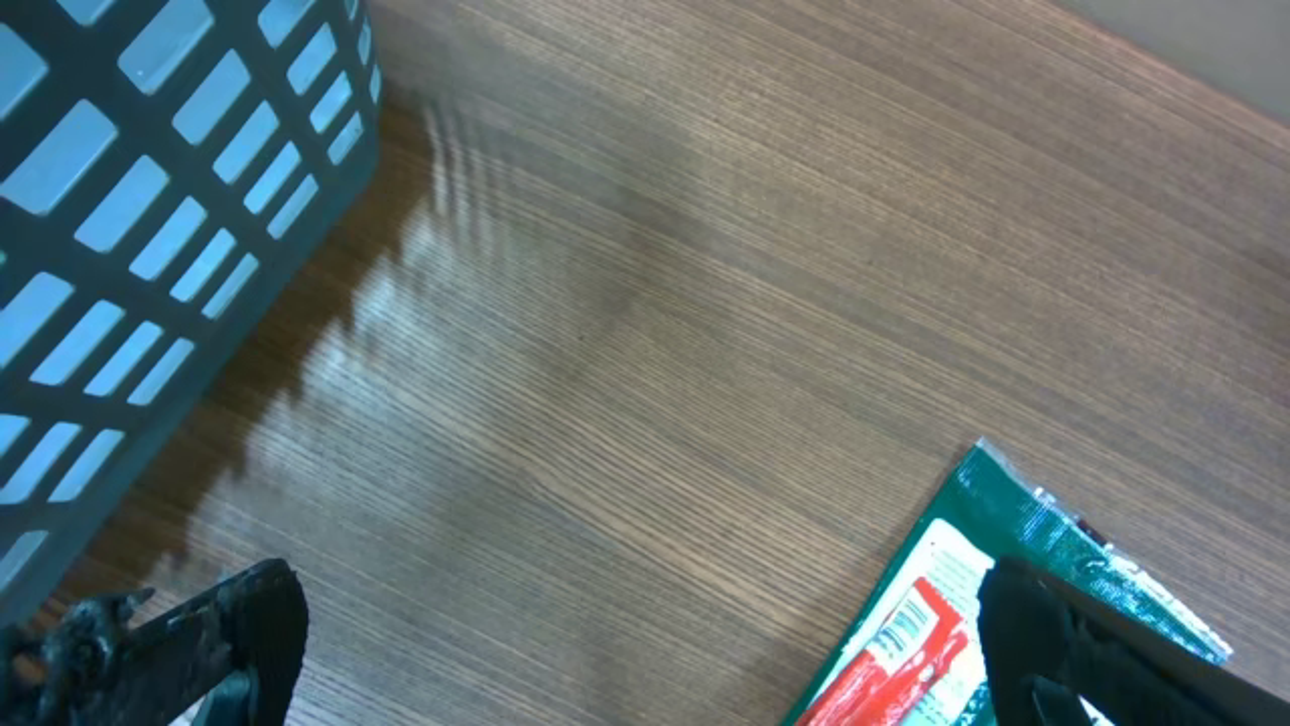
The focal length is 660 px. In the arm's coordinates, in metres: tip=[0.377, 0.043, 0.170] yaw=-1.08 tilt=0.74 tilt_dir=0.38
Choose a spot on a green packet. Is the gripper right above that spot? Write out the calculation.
Green packet: pixel (992, 517)
Spot straight below the gripper: (595, 568)
Gap right in the image ≈ 0.177 m
Gap up in the image ≈ 0.023 m
Image right, in the arm's axes = (cos(yaw), sin(yaw)) = (cos(-1.08), sin(-1.08)) = (0.471, -0.882)
Image up, in the arm's axes = (-sin(yaw), cos(yaw)) = (0.882, 0.471)
Move = gap right · image right + gap up · image up = 0.177 · (0.471, -0.882) + 0.023 · (0.882, 0.471) = (0.104, -0.145) m
New position = tip + move = (0.377, 0.043) + (0.104, -0.145) = (0.481, -0.102) m
Length of the move = √(0.104² + (-0.145)²) = 0.178 m
Lined up (within 0.02 m)? 0.178 ≥ 0.02, so no
